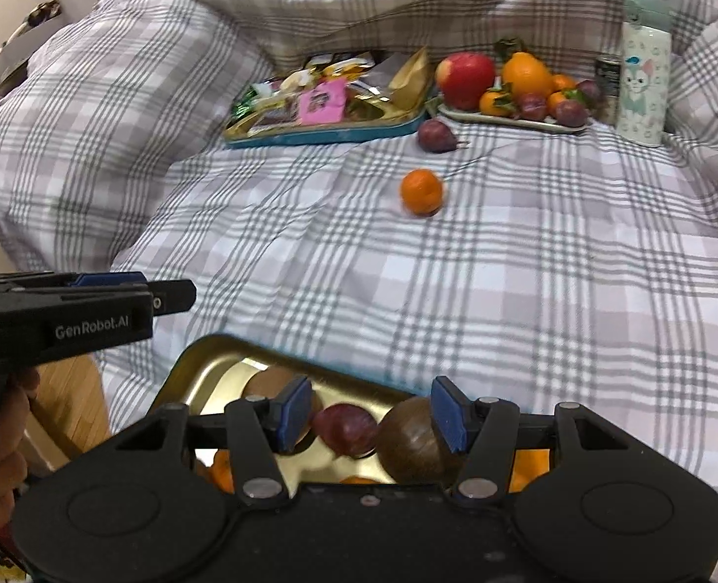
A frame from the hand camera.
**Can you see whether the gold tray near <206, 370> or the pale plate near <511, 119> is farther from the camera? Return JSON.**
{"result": "pale plate"}

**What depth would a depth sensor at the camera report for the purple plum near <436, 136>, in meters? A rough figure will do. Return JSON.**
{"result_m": 0.36}

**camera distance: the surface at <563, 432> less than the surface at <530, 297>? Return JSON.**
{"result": true}

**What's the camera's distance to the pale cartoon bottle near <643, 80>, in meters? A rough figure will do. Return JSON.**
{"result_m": 0.26}

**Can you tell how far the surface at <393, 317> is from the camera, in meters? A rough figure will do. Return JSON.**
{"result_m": 0.27}

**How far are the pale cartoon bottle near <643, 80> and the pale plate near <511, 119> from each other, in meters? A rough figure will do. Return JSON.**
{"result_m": 0.18}

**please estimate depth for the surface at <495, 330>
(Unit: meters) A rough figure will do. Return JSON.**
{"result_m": 0.24}

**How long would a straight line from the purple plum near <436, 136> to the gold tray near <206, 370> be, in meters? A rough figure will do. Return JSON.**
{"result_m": 0.32}

